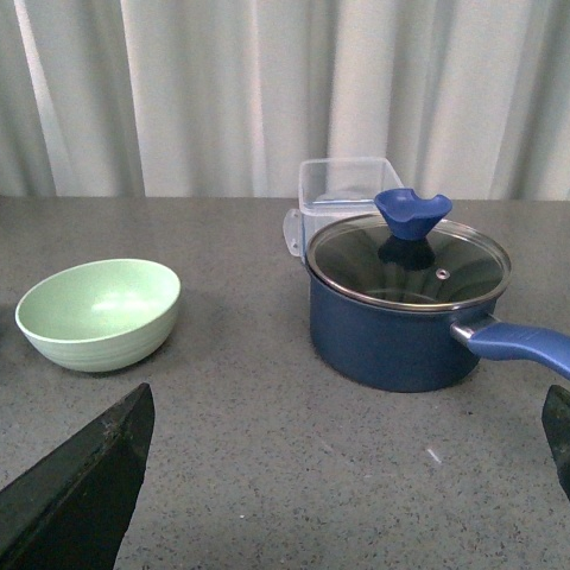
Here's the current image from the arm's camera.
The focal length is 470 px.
which way to nudge the arm for the pot at (388, 315), left or right
Right.
Does the TCP fall short of the pot at (388, 315) after 50cm along its heading?
No.
